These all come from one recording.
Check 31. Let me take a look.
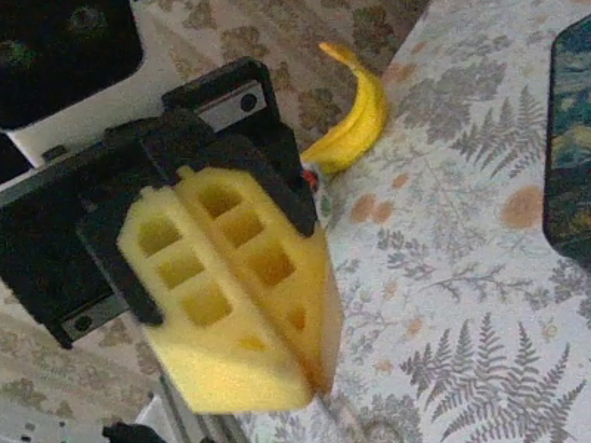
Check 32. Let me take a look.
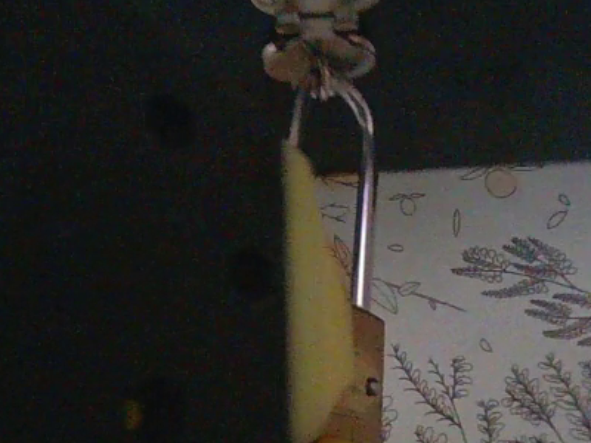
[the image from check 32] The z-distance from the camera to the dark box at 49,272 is 4.0 cm.
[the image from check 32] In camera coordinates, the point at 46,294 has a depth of 4.0 cm.
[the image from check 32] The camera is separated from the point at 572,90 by 13.5 cm.
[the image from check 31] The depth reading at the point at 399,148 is 65.2 cm.
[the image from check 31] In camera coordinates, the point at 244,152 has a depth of 15.7 cm.
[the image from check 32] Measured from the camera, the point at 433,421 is 14.6 cm away.
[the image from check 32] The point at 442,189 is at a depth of 17.1 cm.
